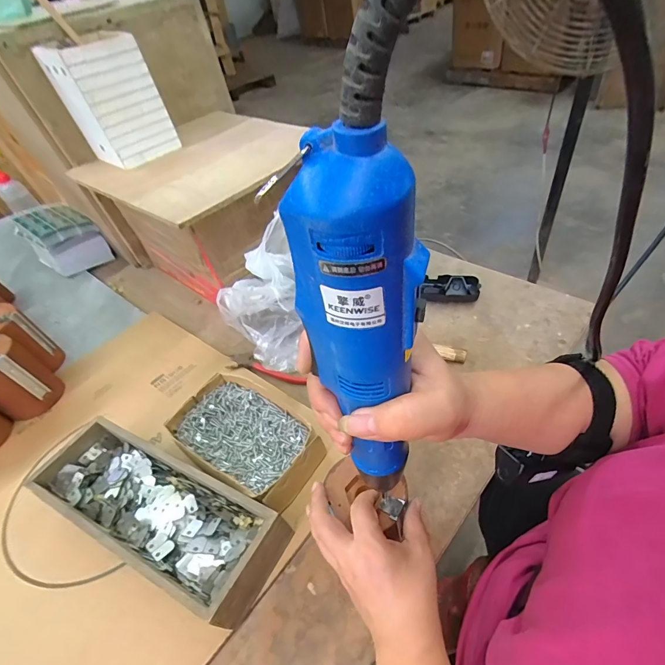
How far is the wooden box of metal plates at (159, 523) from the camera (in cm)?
40.3
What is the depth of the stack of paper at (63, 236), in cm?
76.2
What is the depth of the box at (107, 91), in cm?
57.3
